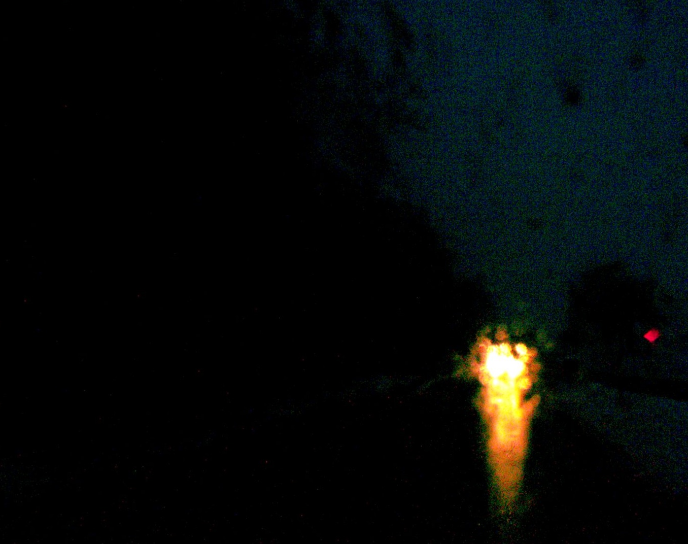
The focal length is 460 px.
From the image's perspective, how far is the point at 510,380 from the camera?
25.2 meters

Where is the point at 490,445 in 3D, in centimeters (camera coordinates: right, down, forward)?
(281, 322, 802)

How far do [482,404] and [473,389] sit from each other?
6.07 meters

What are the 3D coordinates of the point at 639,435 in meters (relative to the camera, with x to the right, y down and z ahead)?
(5.11, 2.70, 6.78)

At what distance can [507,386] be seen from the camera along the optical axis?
859 inches

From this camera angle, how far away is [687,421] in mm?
7581

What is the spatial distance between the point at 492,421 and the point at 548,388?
10.0m

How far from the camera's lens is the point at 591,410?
10340mm

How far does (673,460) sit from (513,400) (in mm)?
10153

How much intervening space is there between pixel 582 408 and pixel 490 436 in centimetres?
385

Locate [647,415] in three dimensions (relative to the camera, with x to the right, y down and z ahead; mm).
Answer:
(6660, 2972, 8642)

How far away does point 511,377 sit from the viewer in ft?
92.3

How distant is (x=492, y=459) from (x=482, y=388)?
15.0m

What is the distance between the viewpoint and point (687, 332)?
2203 cm

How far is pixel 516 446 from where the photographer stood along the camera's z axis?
7.74 m

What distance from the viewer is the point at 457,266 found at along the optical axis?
5202 cm

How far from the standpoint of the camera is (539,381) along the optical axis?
24.1 metres
